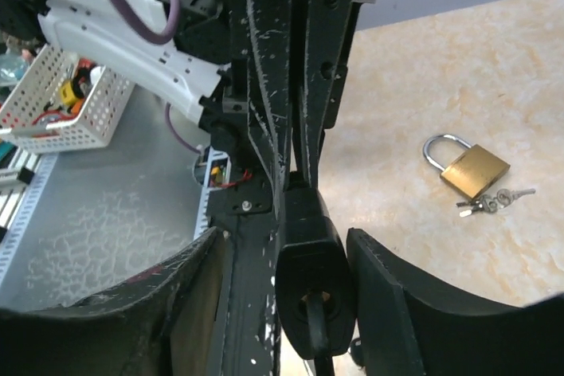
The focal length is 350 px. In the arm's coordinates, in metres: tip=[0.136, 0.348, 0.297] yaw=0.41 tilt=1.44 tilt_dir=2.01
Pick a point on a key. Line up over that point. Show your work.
Key: at (507, 196)
Spot straight below the gripper: (288, 234)
Error right in the image ≈ 0.202 m
Error up in the image ≈ 0.150 m
Image right, in the arm's axes = (cos(yaw), sin(yaw)) = (cos(0.41), sin(0.41)) = (0.917, 0.399)
Image up, in the arm's axes = (-sin(yaw), cos(yaw)) = (-0.399, 0.917)
Move = error right * image right + error up * image up = 0.202 * (0.917, 0.399) + 0.150 * (-0.399, 0.917) = (0.125, 0.218) m
Goal = tip + move = (0.136, 0.348) + (0.125, 0.218) = (0.261, 0.566) m
Length of the move = sqrt(0.125^2 + 0.218^2) = 0.251 m
Lined up before the move (within 0.02 m)? 0.251 >= 0.02, so no
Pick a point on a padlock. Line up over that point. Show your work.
Padlock: at (479, 168)
Spot straight below the gripper: (288, 234)
Error right in the image ≈ 0.177 m
Error up in the image ≈ 0.185 m
Image right, in the arm's axes = (cos(yaw), sin(yaw)) = (cos(0.41), sin(0.41)) = (0.917, 0.399)
Image up, in the arm's axes = (-sin(yaw), cos(yaw)) = (-0.399, 0.917)
Move = error right * image right + error up * image up = 0.177 * (0.917, 0.399) + 0.185 * (-0.399, 0.917) = (0.088, 0.240) m
Goal = tip + move = (0.136, 0.348) + (0.088, 0.240) = (0.224, 0.588) m
Length of the move = sqrt(0.088^2 + 0.240^2) = 0.256 m
Lined up before the move (within 0.02 m)? 0.256 >= 0.02, so no
